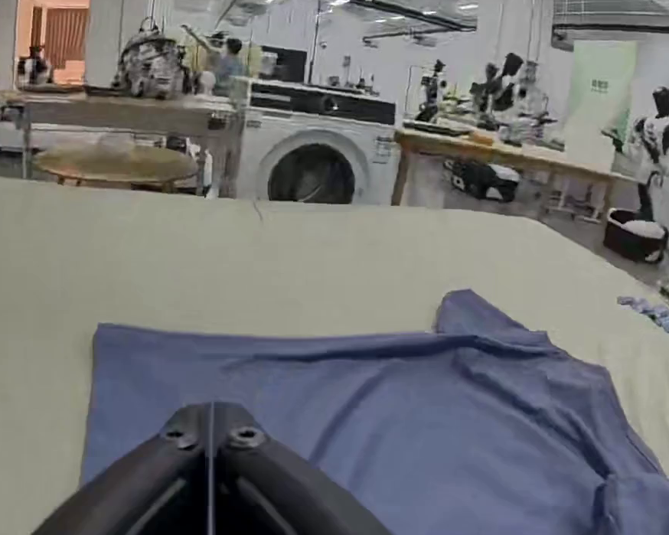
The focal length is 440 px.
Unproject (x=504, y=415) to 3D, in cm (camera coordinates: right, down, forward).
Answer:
(21.0, 17.6, 49.5)

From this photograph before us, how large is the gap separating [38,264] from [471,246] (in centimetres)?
91.9

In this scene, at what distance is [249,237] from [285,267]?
0.132 metres

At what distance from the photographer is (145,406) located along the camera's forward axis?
1.222 ft

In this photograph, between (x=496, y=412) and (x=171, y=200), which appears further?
(x=171, y=200)

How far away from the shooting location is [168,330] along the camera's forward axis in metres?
0.494

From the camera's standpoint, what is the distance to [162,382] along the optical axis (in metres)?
0.408

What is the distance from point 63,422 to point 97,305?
0.677 feet

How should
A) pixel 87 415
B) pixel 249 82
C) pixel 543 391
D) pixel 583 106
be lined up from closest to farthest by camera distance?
1. pixel 87 415
2. pixel 543 391
3. pixel 249 82
4. pixel 583 106

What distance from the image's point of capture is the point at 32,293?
46.4 cm

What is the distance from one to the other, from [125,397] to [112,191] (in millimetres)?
696

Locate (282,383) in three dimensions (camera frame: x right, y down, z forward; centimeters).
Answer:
(-5.1, 12.5, 45.8)

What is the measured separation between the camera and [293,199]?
5.446 ft

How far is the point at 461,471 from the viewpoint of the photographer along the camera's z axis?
1.325 ft

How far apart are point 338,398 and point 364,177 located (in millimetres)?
1337

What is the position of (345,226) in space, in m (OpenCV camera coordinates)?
(0.027, -0.094, 1.015)

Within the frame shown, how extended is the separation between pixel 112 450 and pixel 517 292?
30.22 inches

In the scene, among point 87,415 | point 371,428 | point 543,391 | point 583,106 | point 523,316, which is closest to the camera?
point 87,415

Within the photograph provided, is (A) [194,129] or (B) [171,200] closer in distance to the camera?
(B) [171,200]

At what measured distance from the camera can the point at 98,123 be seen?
1365mm

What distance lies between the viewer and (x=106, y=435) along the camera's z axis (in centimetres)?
32.6

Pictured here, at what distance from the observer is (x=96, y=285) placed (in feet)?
1.758

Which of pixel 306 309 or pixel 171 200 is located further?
pixel 171 200
